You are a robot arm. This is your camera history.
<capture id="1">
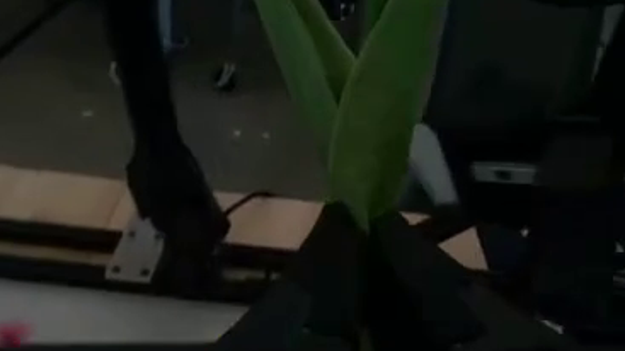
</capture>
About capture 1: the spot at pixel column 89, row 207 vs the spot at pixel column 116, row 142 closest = The spot at pixel column 89, row 207
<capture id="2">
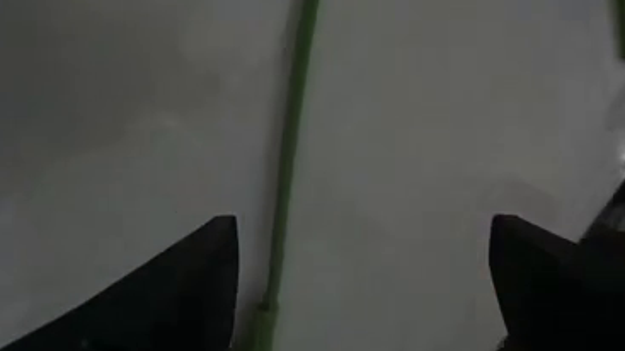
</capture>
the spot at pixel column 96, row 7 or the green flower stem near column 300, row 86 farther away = The green flower stem near column 300, row 86
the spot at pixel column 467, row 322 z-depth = 0.3 m
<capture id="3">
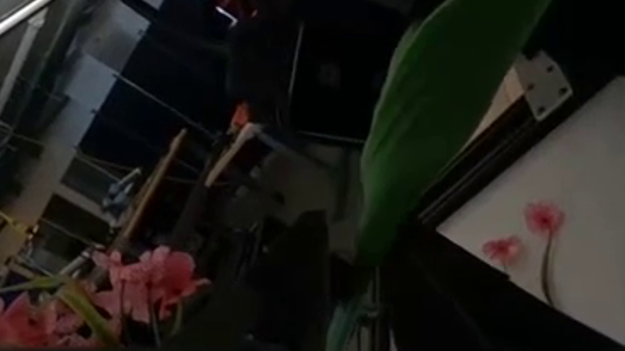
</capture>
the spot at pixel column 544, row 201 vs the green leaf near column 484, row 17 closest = The green leaf near column 484, row 17
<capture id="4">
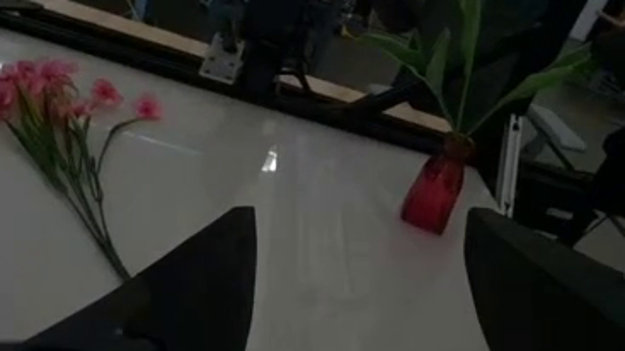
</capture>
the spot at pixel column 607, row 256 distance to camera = 2.7 m
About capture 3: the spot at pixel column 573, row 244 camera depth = 0.5 m
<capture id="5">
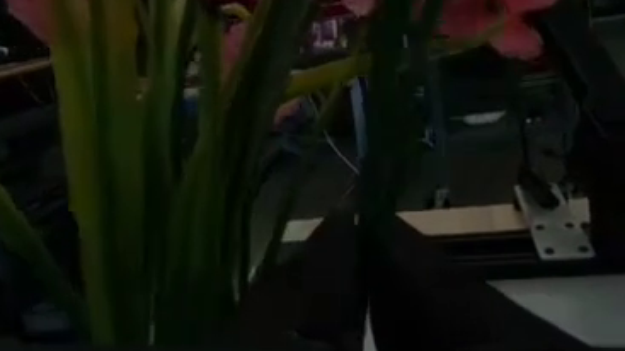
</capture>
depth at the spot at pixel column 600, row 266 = 0.5 m
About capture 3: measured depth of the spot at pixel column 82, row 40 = 4.8 m
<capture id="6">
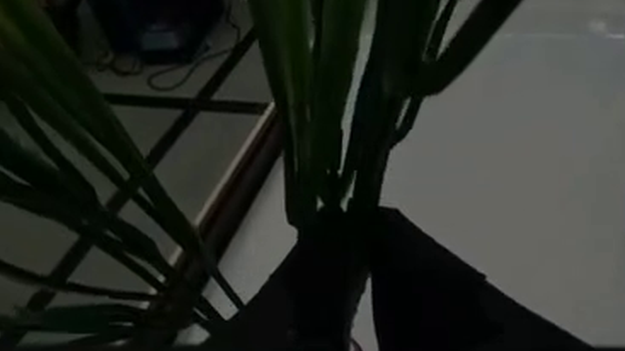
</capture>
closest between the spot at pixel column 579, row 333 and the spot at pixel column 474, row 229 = The spot at pixel column 579, row 333
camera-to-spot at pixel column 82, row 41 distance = 2.7 m
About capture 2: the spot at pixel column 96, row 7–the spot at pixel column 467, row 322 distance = 0.2 m
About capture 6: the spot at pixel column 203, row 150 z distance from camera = 1.9 m
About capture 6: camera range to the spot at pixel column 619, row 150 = 0.4 m
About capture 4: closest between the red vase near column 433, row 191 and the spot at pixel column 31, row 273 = The spot at pixel column 31, row 273
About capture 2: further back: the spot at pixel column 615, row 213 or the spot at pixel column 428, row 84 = The spot at pixel column 615, row 213
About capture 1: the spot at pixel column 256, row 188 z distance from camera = 2.0 m
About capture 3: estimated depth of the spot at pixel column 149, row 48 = 4.6 m
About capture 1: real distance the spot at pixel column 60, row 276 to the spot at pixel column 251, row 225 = 0.2 m
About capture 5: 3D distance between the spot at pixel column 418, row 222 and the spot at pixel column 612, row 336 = 0.3 m
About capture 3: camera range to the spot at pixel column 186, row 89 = 4.6 m
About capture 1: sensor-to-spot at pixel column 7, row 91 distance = 2.4 m
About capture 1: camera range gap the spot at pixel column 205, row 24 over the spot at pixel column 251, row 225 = 2.4 m
